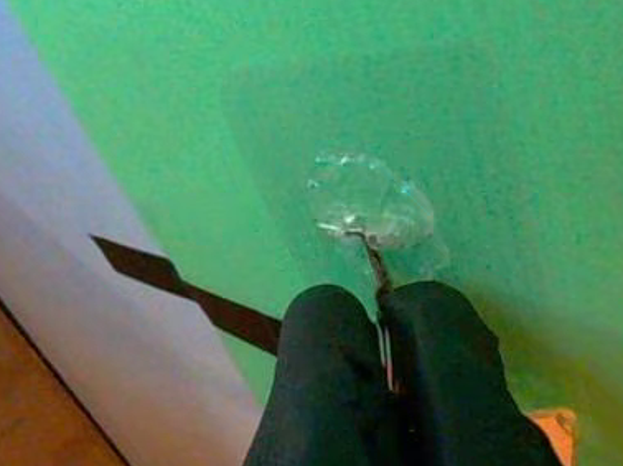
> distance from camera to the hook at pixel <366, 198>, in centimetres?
Its depth is about 10.5 centimetres.
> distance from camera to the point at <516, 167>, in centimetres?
Its depth is about 8.3 centimetres.
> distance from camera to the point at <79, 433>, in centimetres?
Its depth is about 55.2 centimetres.
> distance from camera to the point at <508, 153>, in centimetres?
Its depth is about 8.3 centimetres.
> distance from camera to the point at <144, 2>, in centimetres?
Its depth is about 11.2 centimetres.
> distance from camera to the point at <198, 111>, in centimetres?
Its depth is about 12.1 centimetres.
